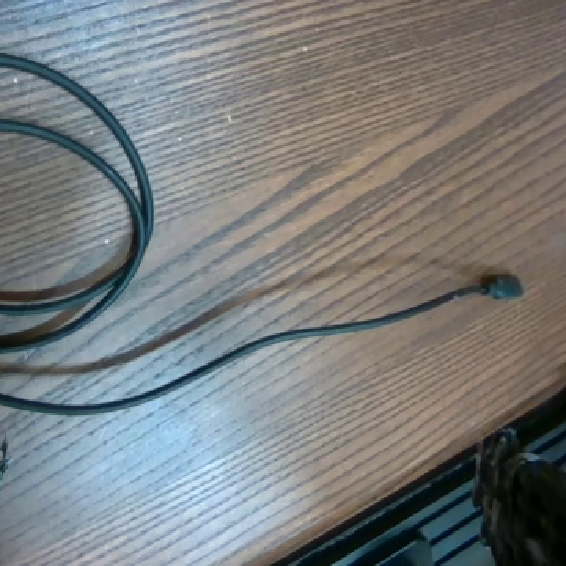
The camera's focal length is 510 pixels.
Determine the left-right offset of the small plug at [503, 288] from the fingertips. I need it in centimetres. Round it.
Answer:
right 14 centimetres
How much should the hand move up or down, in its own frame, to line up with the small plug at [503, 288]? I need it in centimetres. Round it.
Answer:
down 5 centimetres
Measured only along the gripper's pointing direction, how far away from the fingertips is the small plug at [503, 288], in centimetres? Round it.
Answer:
approx. 18 centimetres
